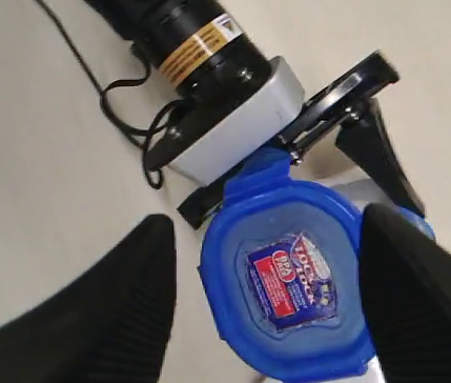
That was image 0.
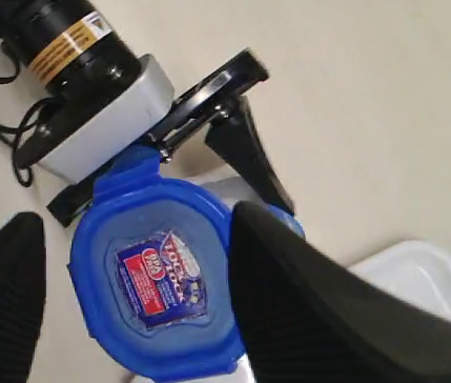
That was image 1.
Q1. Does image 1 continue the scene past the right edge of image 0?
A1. yes

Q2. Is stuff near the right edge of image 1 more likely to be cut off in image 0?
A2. yes

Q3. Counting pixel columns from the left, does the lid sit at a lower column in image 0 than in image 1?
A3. no

